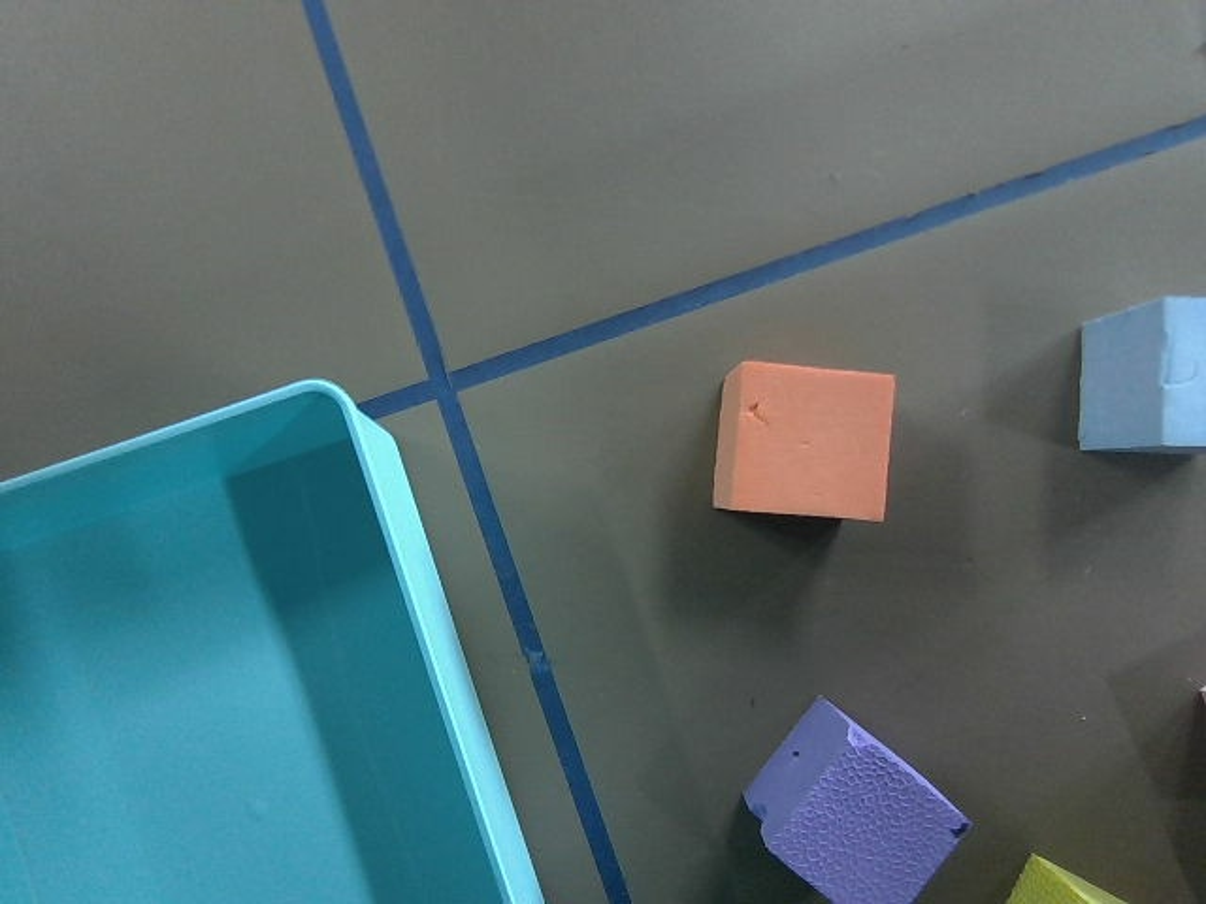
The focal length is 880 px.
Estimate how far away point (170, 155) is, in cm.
40.9
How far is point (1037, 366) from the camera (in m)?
0.415
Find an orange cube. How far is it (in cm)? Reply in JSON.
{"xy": [805, 432], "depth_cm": 35.2}
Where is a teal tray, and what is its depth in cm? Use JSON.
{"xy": [240, 716], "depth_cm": 40.0}
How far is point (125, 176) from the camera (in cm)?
40.8
